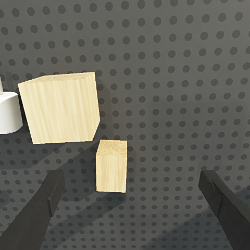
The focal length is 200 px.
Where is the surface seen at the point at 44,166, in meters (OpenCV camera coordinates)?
(-0.070, 0.037, 0.170)

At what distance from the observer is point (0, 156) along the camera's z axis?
0.17m

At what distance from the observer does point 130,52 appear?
5.34 inches

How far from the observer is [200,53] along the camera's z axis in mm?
135

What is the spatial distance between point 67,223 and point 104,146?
0.10 meters

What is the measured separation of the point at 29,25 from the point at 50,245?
0.21 m

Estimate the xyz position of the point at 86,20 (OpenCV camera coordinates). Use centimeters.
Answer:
(-2.6, -6.9, 12.9)

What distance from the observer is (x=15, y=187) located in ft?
0.58

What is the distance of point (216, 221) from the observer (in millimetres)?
189

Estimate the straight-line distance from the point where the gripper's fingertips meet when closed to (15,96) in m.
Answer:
0.10

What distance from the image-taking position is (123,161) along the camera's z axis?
13.7 cm

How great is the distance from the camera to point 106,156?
13.6cm

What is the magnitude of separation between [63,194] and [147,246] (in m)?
0.10

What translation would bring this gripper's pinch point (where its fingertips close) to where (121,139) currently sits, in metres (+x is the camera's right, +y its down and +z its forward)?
(-0.008, -0.023, 0.031)

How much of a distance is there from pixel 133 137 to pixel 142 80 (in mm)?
46

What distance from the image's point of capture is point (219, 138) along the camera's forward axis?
0.16 metres

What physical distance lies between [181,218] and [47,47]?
18.7cm

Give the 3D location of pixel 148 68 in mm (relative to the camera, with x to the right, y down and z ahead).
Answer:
(17, -40, 139)

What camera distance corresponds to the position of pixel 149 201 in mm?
182
